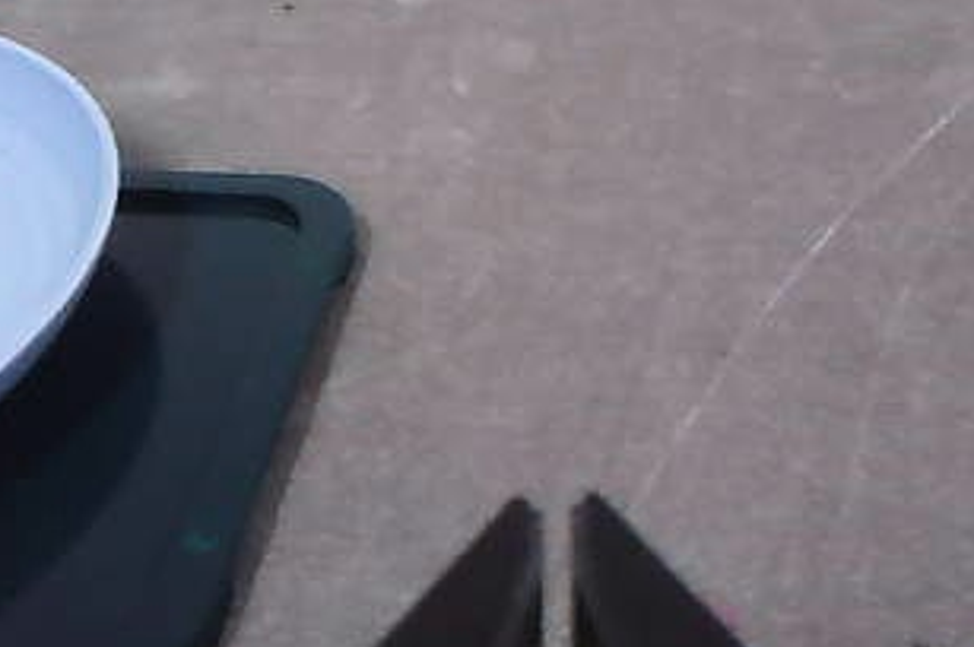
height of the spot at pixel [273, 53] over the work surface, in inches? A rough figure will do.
0
